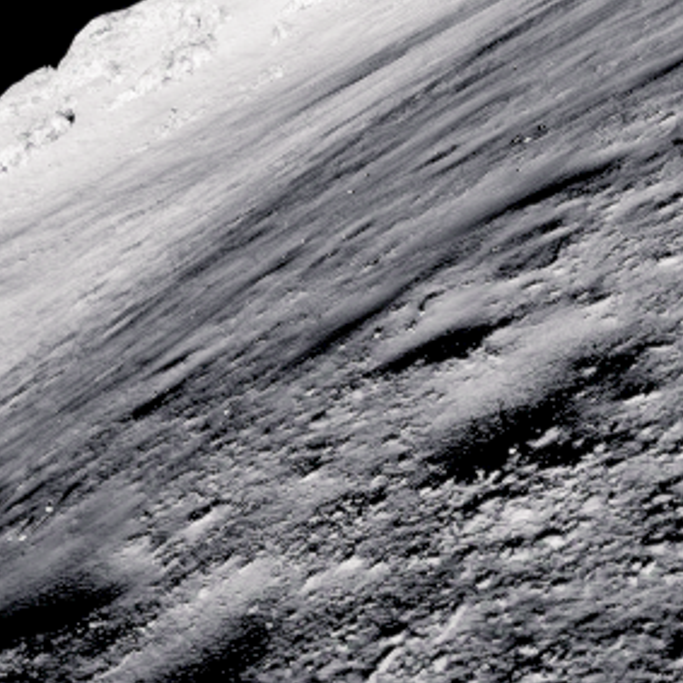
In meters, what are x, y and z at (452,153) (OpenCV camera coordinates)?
(1.24, -2.26, 9.26)

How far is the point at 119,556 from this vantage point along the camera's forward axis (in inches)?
150

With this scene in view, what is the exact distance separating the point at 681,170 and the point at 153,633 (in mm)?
3725

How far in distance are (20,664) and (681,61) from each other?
681 cm

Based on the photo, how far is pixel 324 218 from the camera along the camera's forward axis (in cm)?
1036

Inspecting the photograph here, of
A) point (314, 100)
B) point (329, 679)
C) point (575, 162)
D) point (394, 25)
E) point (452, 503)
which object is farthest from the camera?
point (394, 25)

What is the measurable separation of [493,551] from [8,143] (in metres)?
76.2

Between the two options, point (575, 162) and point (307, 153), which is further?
point (307, 153)

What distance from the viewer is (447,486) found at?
10.1ft

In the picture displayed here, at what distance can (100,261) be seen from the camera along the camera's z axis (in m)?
31.3

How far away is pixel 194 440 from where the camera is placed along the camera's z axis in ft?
15.9

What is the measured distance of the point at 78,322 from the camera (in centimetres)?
2353

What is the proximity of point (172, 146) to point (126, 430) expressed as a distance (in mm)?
52363

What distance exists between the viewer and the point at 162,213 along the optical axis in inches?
1259

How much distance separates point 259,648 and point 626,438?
1.42 metres

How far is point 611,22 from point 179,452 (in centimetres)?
983

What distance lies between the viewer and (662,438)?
279 cm

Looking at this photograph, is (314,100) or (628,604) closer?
(628,604)

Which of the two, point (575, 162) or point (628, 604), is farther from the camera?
point (575, 162)

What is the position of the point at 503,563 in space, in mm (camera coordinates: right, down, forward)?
(461, 658, 2608)

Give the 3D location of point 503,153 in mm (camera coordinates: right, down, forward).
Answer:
(1466, -1819, 7537)

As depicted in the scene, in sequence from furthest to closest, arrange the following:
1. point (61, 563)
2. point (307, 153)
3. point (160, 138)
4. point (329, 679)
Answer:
1. point (160, 138)
2. point (307, 153)
3. point (61, 563)
4. point (329, 679)

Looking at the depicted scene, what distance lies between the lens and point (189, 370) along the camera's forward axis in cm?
698
